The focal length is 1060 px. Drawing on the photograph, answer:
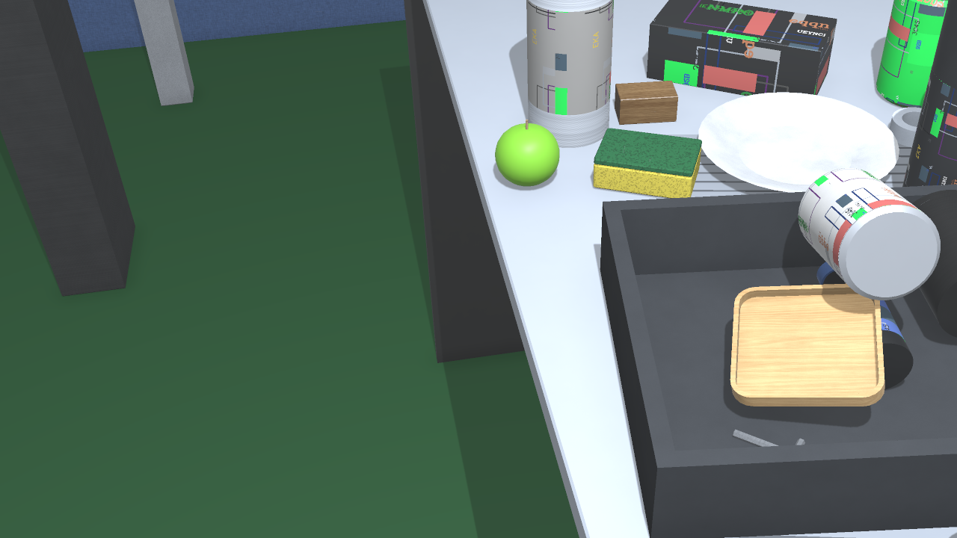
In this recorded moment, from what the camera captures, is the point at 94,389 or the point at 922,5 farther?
the point at 94,389

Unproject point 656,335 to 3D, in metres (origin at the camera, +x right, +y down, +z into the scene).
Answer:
(0.148, 0.056, 0.882)

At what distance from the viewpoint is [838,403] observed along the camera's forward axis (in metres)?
0.762

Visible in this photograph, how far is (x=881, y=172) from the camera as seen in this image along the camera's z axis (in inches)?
40.41

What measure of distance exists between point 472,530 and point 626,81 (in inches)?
38.23

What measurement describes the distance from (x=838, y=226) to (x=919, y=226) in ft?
0.181

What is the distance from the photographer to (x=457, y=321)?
7.156ft

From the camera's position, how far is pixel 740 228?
0.917 meters

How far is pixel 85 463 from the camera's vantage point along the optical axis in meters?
2.061

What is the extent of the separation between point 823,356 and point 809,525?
5.36 inches

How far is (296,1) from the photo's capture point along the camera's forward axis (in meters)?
3.480

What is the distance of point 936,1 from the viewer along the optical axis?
1.081 meters

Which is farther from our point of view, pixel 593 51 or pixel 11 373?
pixel 11 373

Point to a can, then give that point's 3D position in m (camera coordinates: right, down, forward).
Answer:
(869, 234), at (0.282, -0.025, 0.763)

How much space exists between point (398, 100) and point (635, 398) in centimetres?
247.4

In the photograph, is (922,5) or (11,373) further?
(11,373)

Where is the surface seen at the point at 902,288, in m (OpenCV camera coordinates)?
(0.312, 0.014, 0.778)

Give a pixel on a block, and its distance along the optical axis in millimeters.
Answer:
(646,102), 1143 millimeters

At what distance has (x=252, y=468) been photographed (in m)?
2.033
